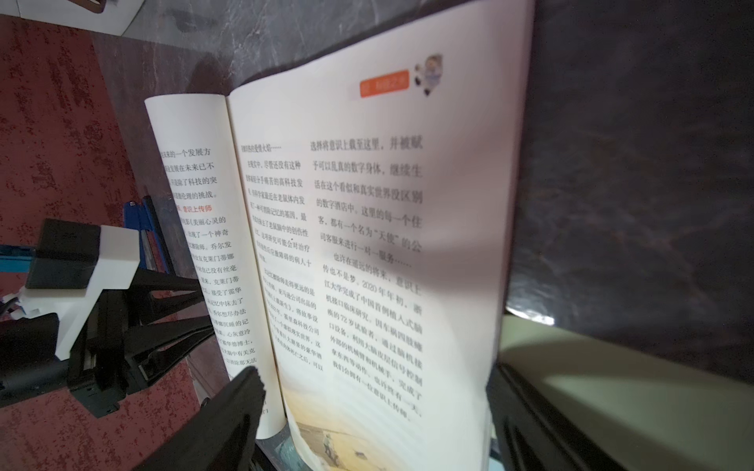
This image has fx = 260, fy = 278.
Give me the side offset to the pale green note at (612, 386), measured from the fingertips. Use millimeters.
Right: 69 millimeters
